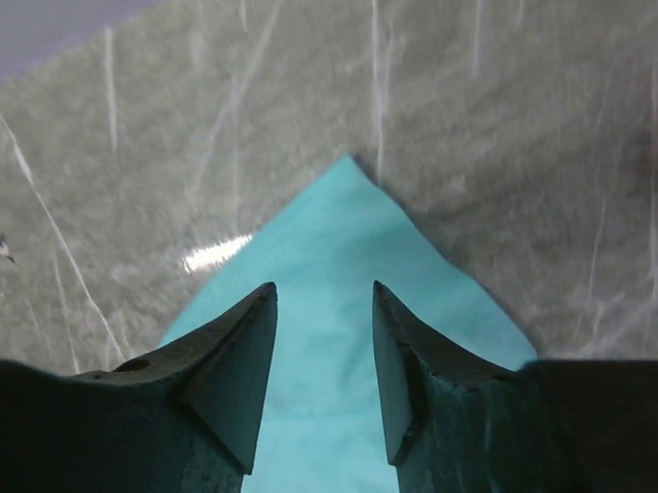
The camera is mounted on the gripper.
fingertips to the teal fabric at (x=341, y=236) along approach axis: 4.9 centimetres
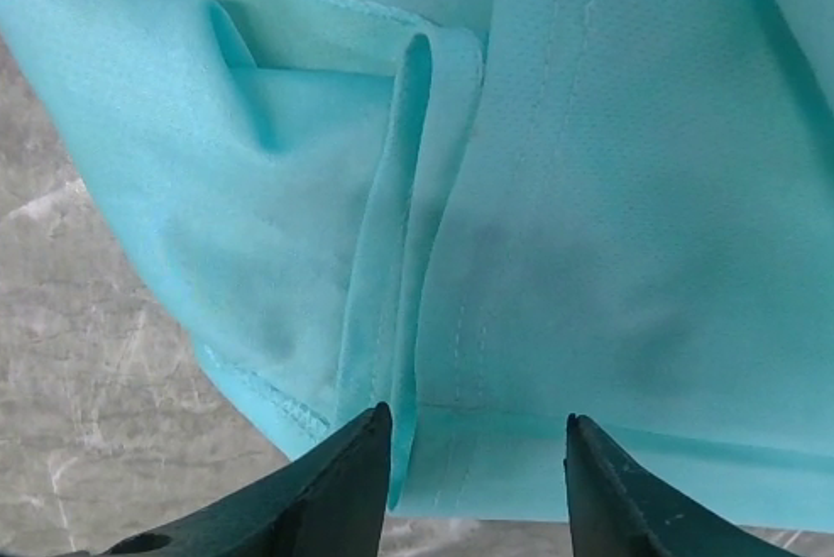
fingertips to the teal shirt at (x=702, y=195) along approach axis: 3.3 centimetres
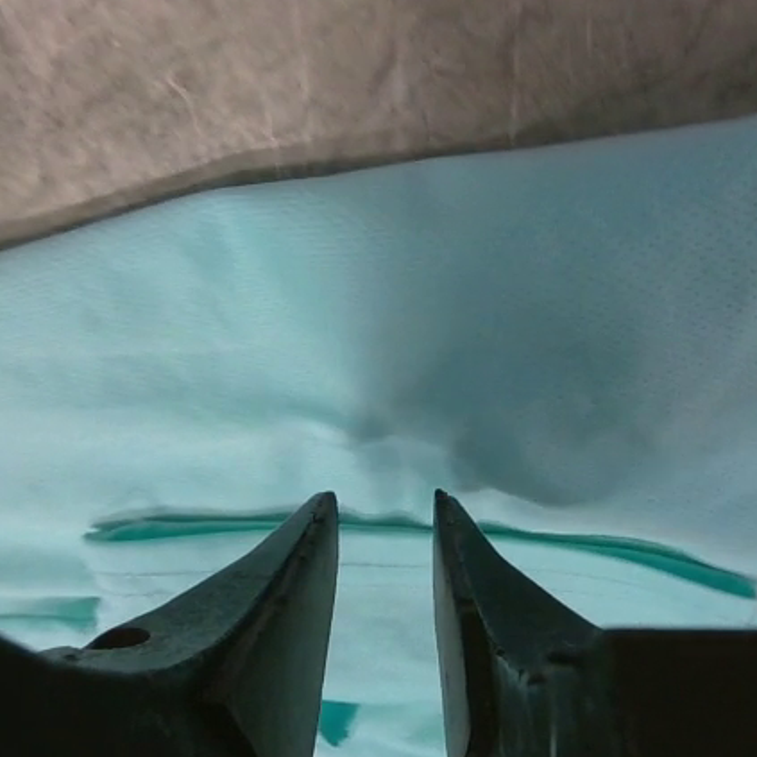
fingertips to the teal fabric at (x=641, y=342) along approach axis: 1.5 centimetres
